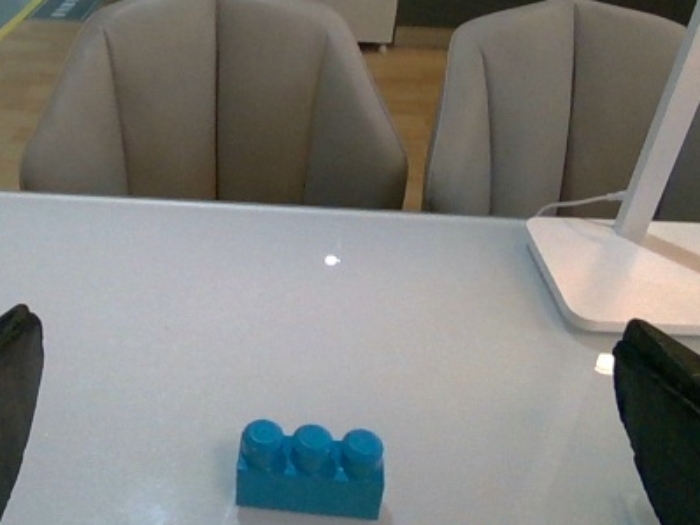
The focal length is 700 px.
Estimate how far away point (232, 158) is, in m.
0.957
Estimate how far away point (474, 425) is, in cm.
54.1
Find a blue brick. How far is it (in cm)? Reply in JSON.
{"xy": [302, 473], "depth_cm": 44.4}
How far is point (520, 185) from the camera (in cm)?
90.6
